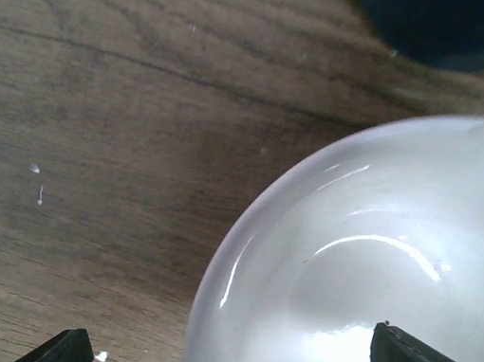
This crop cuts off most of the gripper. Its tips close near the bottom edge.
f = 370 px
(1) Find the gripper displacement, left-right and up-down in the camera view, that aligns it with the dark blue cup at column 454, row 27.
Solution: right by 0.081 meters, up by 0.077 meters
(2) Using the camera on my hand, how far up or down is the plate at column 399, row 226 from where I point?
Solution: up by 0.008 meters
(3) The gripper must shift which way to line up with the plate at column 399, row 226, left or right?
Solution: right
